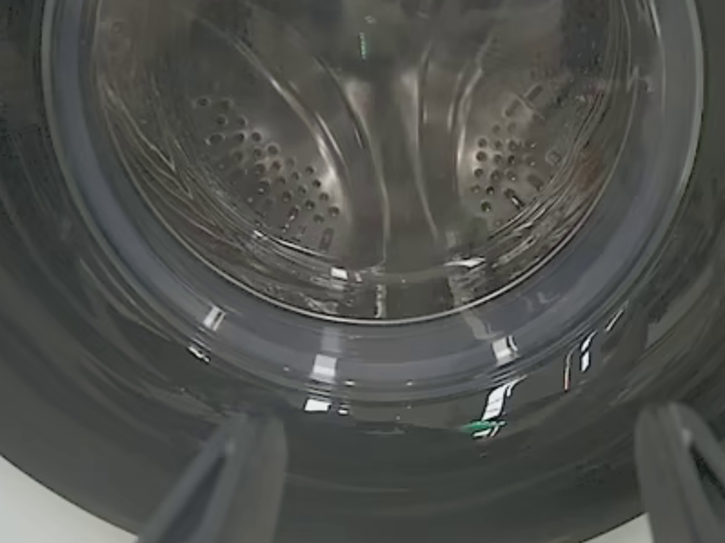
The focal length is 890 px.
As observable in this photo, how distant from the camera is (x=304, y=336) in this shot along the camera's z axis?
489mm

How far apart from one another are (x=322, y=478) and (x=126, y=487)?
9.3 cm

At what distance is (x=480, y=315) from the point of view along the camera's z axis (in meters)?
0.482

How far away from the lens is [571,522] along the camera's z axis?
18.00 inches

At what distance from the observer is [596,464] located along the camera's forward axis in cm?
44.6

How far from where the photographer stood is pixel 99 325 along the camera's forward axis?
1.427 ft

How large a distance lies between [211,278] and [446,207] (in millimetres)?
126

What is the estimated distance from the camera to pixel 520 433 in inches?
17.72

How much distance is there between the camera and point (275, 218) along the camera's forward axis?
0.473 meters

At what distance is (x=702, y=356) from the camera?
0.423m

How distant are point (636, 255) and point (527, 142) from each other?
0.080 meters

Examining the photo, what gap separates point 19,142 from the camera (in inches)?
16.09

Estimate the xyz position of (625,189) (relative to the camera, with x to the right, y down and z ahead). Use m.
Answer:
(0.134, -0.041, 0.442)

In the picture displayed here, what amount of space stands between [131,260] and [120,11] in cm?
11.7

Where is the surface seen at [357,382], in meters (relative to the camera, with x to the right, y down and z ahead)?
(-0.002, 0.060, 0.484)

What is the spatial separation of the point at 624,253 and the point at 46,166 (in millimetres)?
278

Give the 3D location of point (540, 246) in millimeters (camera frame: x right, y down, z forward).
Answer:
(95, -13, 470)

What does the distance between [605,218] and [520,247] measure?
0.049m
